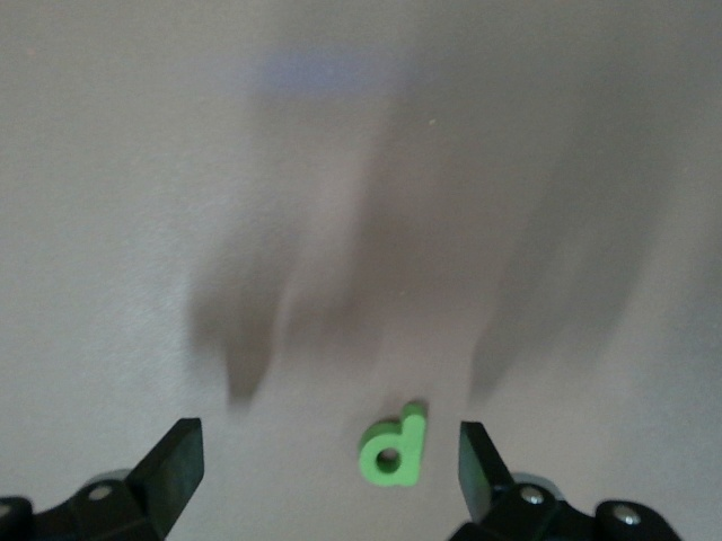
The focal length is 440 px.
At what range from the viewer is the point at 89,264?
0.513 ft

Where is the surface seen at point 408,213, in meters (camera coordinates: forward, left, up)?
(0.157, -0.016, 0.021)

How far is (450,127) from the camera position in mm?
151

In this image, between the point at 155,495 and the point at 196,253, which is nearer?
the point at 155,495

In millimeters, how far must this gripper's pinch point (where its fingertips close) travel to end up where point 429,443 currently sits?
42

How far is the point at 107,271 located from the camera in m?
0.157

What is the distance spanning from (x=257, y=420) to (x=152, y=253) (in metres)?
0.076

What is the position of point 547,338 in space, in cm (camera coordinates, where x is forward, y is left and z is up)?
(17.0, -7.2, -2.6)

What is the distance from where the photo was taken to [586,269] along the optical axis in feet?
0.540

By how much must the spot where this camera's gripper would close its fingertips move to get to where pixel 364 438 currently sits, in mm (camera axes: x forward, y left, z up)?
(11, -11, -7)

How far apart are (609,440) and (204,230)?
184 millimetres

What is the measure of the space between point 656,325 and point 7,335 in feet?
0.815

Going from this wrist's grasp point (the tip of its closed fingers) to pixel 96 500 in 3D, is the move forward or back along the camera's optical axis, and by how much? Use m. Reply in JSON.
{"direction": "back", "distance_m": 0.062}

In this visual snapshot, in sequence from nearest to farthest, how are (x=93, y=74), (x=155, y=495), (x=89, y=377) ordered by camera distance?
1. (x=155, y=495)
2. (x=93, y=74)
3. (x=89, y=377)

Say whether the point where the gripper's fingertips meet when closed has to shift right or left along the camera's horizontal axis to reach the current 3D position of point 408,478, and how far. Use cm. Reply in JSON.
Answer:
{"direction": "right", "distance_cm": 2.9}

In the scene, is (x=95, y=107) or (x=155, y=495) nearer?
(x=155, y=495)

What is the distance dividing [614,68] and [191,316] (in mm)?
174

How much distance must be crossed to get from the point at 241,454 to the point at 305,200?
0.349 ft

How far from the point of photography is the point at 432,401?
0.175 meters

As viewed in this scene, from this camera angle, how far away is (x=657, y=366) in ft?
0.574

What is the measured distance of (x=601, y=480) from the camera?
187 millimetres

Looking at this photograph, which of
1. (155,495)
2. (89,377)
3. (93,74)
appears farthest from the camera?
(89,377)

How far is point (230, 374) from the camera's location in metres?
0.168

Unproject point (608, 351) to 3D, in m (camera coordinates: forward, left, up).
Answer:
(0.173, -0.097, -0.031)

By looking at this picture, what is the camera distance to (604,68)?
0.485 feet

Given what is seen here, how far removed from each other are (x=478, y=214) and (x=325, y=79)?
2.79 inches
